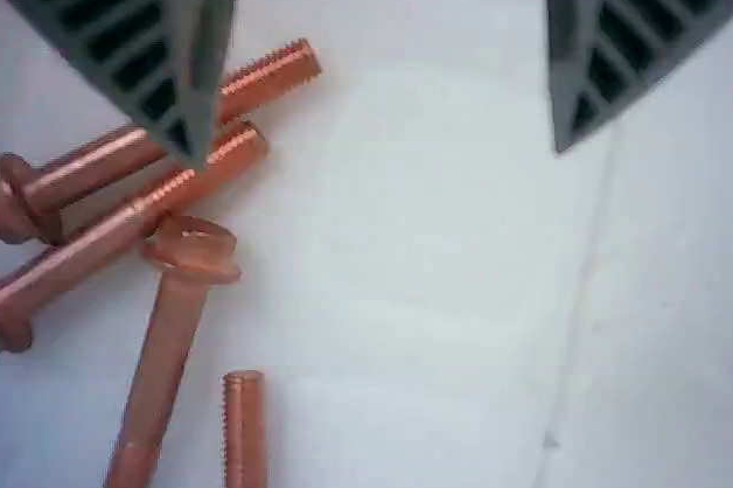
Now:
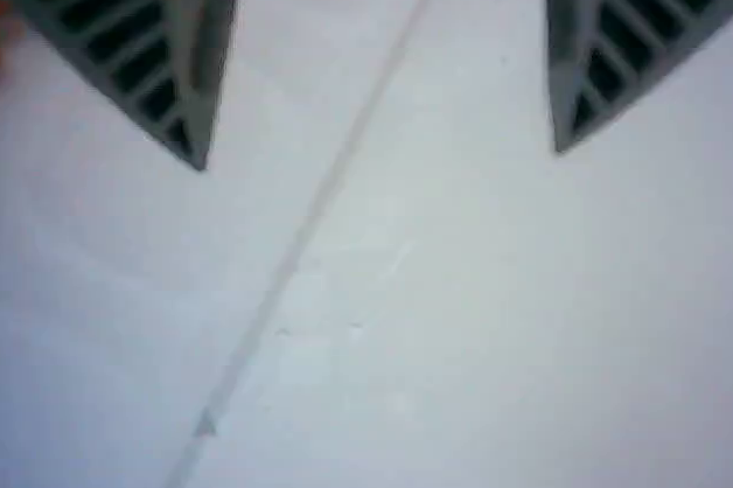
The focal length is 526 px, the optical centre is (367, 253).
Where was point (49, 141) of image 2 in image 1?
out of view
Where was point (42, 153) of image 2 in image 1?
out of view
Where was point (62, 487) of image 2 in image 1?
out of view
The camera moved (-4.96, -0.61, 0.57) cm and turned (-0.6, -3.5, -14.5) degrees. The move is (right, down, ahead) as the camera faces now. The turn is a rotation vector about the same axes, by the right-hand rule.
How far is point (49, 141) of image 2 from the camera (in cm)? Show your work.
Same point in image 1: out of view, so can't triangulate
Estimated depth ~ 26.4 cm
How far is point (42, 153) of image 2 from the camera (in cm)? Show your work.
Same point in image 1: out of view, so can't triangulate
Estimated depth ~ 26.3 cm
